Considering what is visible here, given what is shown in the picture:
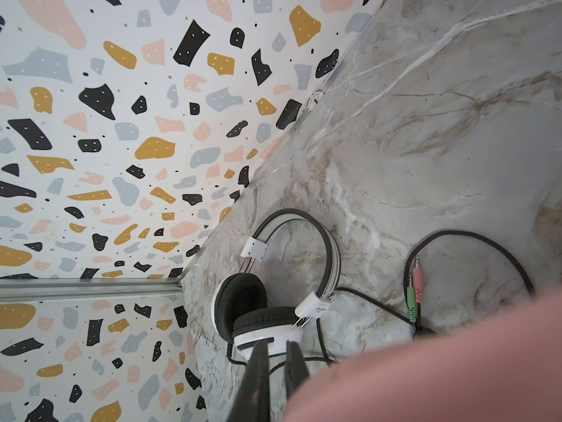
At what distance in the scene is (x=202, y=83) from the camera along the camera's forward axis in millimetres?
363

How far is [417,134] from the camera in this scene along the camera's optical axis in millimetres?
295

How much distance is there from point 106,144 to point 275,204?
28.0 centimetres

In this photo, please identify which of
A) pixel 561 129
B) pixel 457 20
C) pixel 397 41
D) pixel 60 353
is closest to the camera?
pixel 561 129

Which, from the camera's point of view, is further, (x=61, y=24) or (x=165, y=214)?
(x=165, y=214)

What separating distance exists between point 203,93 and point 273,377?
390 mm

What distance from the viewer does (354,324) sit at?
302mm

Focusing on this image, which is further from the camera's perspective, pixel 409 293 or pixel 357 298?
pixel 357 298

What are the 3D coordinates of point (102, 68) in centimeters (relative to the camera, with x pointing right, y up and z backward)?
(-22.4, 16.6, -30.4)

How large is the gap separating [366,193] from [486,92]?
0.155 metres

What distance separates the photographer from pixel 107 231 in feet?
1.540

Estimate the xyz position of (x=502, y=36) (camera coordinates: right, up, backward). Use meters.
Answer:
(0.233, 0.171, -0.258)

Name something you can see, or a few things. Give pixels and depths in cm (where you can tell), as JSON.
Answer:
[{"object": "white headphones", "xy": [265, 321], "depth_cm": 29.5}, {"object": "blurred pink headband", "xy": [477, 358]}]

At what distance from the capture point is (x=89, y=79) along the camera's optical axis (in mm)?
306

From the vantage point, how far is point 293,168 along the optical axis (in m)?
0.428

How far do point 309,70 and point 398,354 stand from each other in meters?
0.437

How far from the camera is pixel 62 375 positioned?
16.87 inches

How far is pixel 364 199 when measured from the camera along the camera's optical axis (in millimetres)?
326
